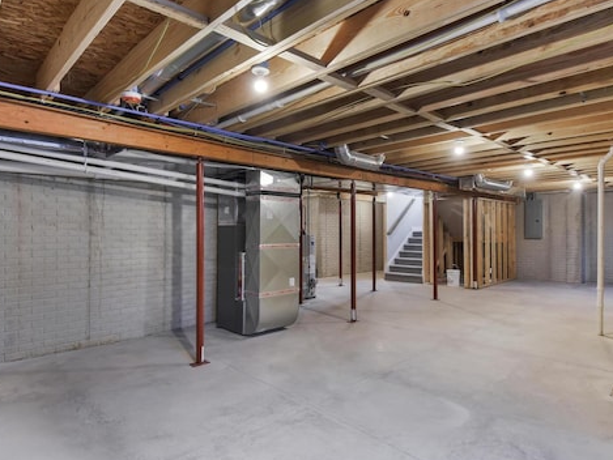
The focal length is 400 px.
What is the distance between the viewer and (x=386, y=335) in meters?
4.85

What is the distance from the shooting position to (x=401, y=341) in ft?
15.0

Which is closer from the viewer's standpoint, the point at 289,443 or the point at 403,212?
the point at 289,443

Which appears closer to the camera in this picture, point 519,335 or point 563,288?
point 519,335

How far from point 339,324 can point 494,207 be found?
5768mm

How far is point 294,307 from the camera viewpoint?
5075 millimetres

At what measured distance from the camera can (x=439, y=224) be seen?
9590 millimetres

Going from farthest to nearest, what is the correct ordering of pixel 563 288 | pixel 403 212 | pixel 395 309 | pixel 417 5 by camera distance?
pixel 403 212 > pixel 563 288 > pixel 395 309 > pixel 417 5

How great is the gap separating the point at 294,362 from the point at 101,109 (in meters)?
2.81

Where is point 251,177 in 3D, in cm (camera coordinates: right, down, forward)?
(-66, -63, 474)

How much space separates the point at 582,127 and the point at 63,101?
459cm

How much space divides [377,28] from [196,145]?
2.17m

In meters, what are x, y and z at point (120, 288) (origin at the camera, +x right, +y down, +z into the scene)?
(-2.11, 0.66, 4.47)

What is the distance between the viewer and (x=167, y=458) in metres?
2.26

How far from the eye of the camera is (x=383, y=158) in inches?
197

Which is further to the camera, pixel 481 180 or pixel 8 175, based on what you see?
pixel 481 180

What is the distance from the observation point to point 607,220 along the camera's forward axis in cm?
934

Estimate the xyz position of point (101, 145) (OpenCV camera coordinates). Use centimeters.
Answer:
(-194, -80, 369)

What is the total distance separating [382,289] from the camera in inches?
327

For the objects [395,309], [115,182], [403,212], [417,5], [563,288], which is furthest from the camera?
[403,212]

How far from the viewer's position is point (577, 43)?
6.82ft

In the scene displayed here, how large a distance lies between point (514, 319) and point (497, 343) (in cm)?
136

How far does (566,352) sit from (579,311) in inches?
96.9
